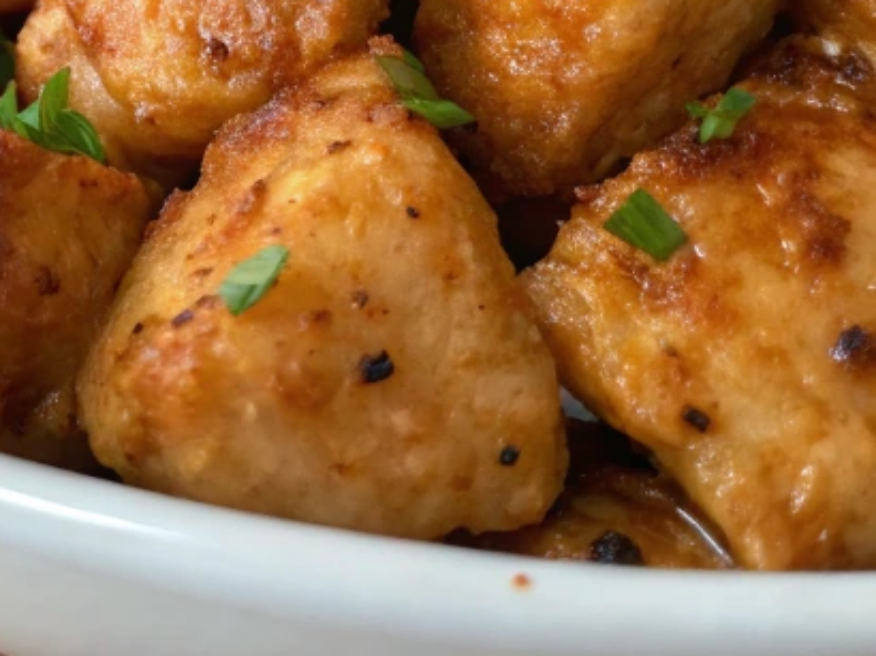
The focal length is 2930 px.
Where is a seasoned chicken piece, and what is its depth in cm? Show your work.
Pixel: (332, 332)
Opposite edges: (199, 178), (511, 528)
Span in the image = √((511 - 199)² + (528 - 178)²) = 469 px
Physical span ≈ 4.2 cm
Distance from the camera = focal length · physical span / span in the image = 2930 · 4.2 / 469 = 26.2 cm
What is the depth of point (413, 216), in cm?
26.7
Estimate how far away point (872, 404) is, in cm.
25.9
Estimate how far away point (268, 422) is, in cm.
25.7
